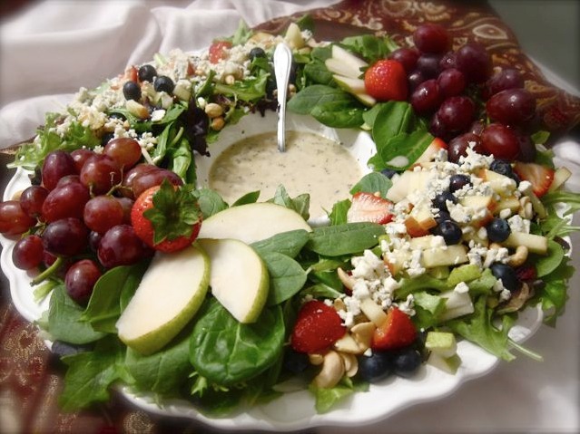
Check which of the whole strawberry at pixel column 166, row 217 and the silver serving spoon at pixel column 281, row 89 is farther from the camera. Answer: the silver serving spoon
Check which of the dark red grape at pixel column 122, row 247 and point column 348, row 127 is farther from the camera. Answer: point column 348, row 127
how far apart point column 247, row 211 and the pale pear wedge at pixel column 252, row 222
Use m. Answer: 0.008 meters
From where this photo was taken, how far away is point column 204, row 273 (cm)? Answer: 45.8 centimeters
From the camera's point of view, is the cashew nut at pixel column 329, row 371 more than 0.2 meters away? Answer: yes
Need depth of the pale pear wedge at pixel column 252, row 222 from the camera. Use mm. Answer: 497 millimeters
